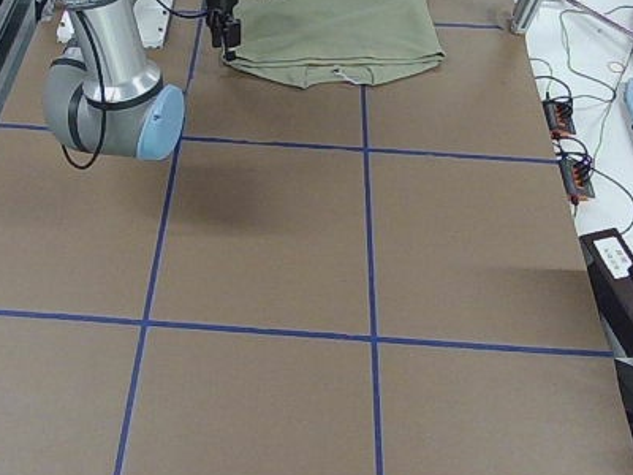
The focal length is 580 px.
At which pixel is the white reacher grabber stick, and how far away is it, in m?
(624, 29), 1.577 m
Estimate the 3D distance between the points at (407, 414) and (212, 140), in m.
0.643
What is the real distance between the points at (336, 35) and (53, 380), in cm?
97.0
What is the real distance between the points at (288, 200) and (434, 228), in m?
0.286
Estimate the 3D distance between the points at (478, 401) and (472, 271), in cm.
23.1
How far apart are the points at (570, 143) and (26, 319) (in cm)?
123.3
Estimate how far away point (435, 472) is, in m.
0.888
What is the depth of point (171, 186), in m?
1.180
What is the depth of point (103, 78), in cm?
81.3
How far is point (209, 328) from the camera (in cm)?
101.6
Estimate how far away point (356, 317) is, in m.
1.028
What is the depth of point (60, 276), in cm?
106.9
